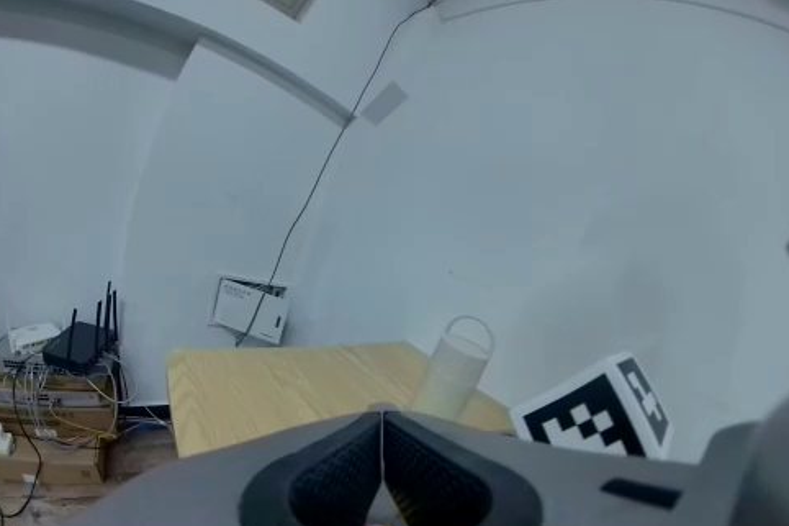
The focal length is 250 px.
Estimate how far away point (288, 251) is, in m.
1.018
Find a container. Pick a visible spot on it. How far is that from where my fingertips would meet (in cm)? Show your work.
Where the fingertips would meet: pixel (394, 399), depth: about 11.0 cm
Container: pixel (455, 366), depth: about 23.9 cm
Forward = object depth - fingertip depth = 23.9 - 11.0 = 12.9 cm
Right of the fingertips: about 7.2 cm
Down from the fingertips: about 2.9 cm
Straight-line distance = sqrt(forward^2 + right^2 + down^2) = sqrt(12.9^2 + 7.2^2 + 2.9^2) = 15.1 cm
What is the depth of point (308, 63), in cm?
71.3
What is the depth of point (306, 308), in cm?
108.6
